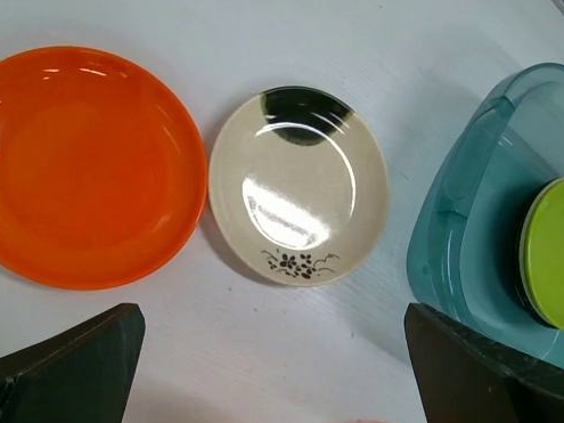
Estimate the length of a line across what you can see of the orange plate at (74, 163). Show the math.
Actual size ≈ 14.9 cm
Edge pixels: (21, 274), (127, 61)
Apparent size = √((127 − 21)² + (274 − 61)²) = 238 px
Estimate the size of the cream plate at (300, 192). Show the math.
Actual size ≈ 14.8 cm
Edge pixels: (299, 87), (299, 285)
Apparent size = 285 − 87 = 198 px
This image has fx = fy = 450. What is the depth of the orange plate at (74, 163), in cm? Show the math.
Distance from the camera = focal length × actual size / apparent size = 450 × 14.9 / 238 = 28.2 cm
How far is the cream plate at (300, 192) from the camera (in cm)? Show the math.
Distance from the camera = focal length × actual size / apparent size = 450 × 14.8 / 198 = 33.6 cm
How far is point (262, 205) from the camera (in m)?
0.33
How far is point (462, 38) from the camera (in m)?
0.42
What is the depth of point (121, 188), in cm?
29.3
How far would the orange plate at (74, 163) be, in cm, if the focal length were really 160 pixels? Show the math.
Distance from the camera = focal length × actual size / apparent size = 160 × 14.9 / 238 = 10.0 cm
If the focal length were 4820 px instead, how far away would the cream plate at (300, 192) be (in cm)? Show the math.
Distance from the camera = focal length × actual size / apparent size = 4820 × 14.8 / 198 = 360.3 cm
